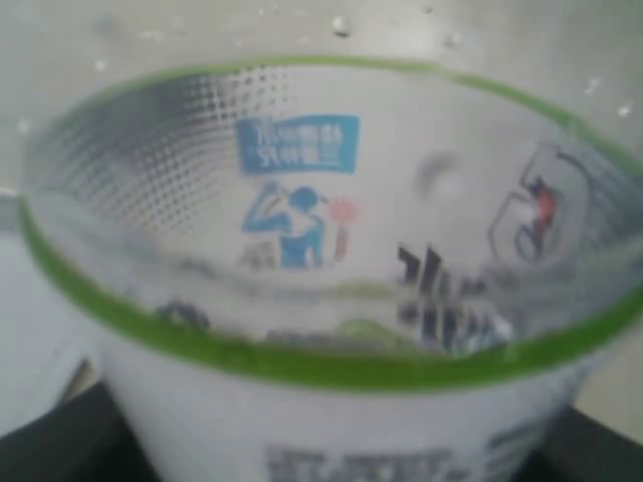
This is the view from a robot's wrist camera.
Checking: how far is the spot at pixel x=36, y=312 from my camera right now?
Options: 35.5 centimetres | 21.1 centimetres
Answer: 21.1 centimetres
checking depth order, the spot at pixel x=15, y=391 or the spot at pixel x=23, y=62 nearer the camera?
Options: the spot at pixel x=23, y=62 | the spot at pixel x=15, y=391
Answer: the spot at pixel x=15, y=391
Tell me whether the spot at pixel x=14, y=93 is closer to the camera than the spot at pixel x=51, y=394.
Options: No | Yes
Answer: No
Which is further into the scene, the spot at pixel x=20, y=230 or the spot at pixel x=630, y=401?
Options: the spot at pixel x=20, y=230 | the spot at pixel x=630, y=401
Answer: the spot at pixel x=20, y=230
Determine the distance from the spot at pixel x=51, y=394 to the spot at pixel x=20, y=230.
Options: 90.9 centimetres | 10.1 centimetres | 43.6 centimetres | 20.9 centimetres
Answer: 10.1 centimetres
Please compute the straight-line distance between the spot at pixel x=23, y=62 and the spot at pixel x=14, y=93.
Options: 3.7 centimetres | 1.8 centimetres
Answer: 3.7 centimetres
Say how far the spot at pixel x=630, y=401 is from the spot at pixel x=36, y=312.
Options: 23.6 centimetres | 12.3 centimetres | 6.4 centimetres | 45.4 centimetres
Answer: 23.6 centimetres
